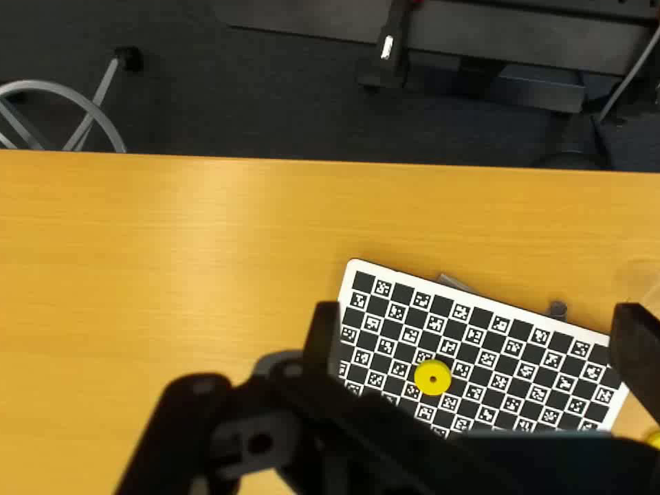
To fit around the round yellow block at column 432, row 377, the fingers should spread 3.8 cm.
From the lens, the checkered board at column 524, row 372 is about 50.4 cm away.
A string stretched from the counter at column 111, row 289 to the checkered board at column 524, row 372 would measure 44.8 cm.
